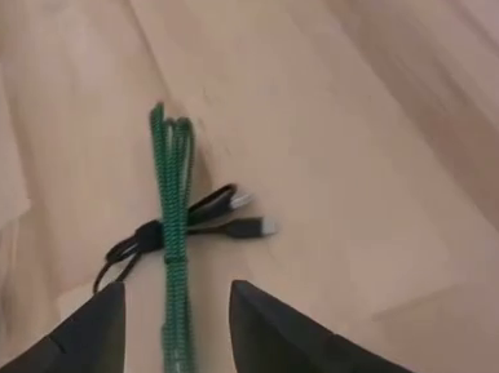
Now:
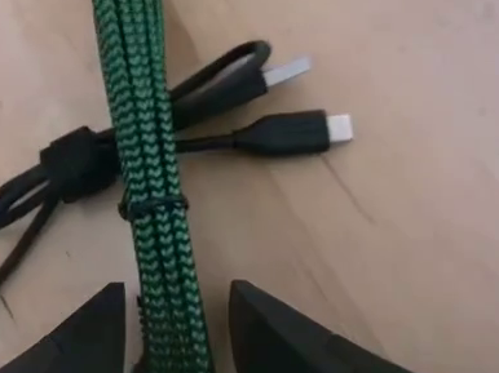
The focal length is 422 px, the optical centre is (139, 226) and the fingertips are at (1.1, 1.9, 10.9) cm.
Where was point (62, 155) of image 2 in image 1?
[144, 232]
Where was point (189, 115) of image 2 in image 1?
[200, 219]
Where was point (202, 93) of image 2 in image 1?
[205, 208]
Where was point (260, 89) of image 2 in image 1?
[230, 209]
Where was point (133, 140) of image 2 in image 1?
[169, 232]
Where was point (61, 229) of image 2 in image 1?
[143, 265]
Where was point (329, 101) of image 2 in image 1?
[268, 212]
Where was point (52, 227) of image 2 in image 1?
[139, 264]
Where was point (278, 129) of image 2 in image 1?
[239, 226]
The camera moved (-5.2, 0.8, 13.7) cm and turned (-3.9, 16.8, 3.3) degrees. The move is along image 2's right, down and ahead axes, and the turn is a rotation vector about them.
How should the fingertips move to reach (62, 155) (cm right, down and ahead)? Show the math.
Match in image 1: (144, 232)
Lens distortion: small
With the camera's turn undone = (144, 232) rotated by (3.9, -16.8, -3.3) degrees = (16, 206)
Parallax in y = 206 − 155 = 51 px
Pixels from centre = 206 − 226 = -20 px
Depth = (focal length × move down − pixels from centre × move ahead) / parallax = (422 × 0.8 − (-20) × 13.7) / 51 = (337.6 − (-274)) / 51 = 611.6 / 51 = 12.0 cm
Right of the camera = (x − centre x) × depth / focal length = (62 − 139) × 12.0 / 422 = -2.2 cm
Down from the camera = (y − centre y) × depth / focal length = (155 − 226) × 12.0 / 422 = -2.0 cm
From the fingertips = (right, down, depth) − fingertips = (-2.2, -2.0, 12.0) − (1.1, 1.9, 10.9) = (-3.3, -3.9, 1.1) cm
Between the fingers? no
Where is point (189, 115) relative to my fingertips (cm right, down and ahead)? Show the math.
Match in image 1: (200, 219)
Lens distortion: small
With the camera's turn undone = (200, 219) rotated by (3.9, -16.8, -3.3) degrees = (74, 190)
Parallax in x = 74 − 189 = -115 px
Pixels from centre = 74 − 139 = -65 px
Depth = (focal length × move right − pixels from centre × move ahead) / parallax = (422 × (-5.2) − (-65) × 13.7) / (-115) = (-2194.4 − (-890.5)) / (-115) = -1303.9 / (-115) = 11.3 cm
Right of the camera = (x − centre x) × depth / focal length = (189 − 139) × 11.3 / 422 = 1.3 cm
Down from the camera = (y − centre y) × depth / focal length = (115 − 226) × 11.3 / 422 = -3.0 cm
From the fingertips = (right, down, depth) − fingertips = (1.3, -3.0, 11.3) − (1.1, 1.9, 10.9) = (0.2, -4.9, 0.4) cm
Between the fingers? no
